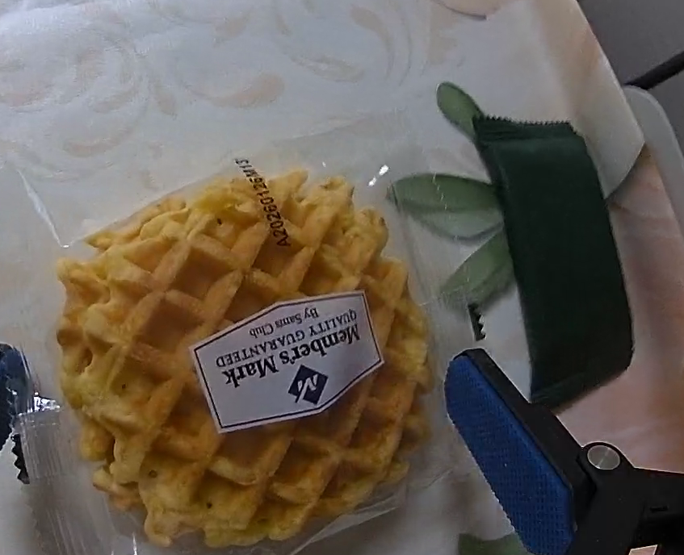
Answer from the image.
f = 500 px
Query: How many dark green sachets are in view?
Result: Just one
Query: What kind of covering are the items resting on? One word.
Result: Tablecloth
Query: What's the depth of the spot at pixel column 661, row 271 in this frame? Report lengths in cm. Return JSON.
Result: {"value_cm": 15.0}
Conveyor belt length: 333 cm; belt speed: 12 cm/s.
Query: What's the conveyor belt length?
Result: The conveyor belt is 333 cm long.
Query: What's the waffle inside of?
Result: A clear plastic wrapper
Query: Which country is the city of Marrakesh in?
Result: Marrakesh is in Morocco.
Query: Camera distance of the white label at column 287, row 373? Report lengths in cm. Return JSON.
Result: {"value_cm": 9.2}
Query: I need the actual distance from the spot at pixel column 423, row 260 to the white label at column 287, row 373, not the on-screen one. Report lengths in cm. Return JSON.
Result: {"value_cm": 6.4}
Query: I want to know how far the waffle packet at column 239, row 361 is from the spot at pixel column 441, row 445. Report lengths in cm. Return JSON.
Result: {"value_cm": 7.3}
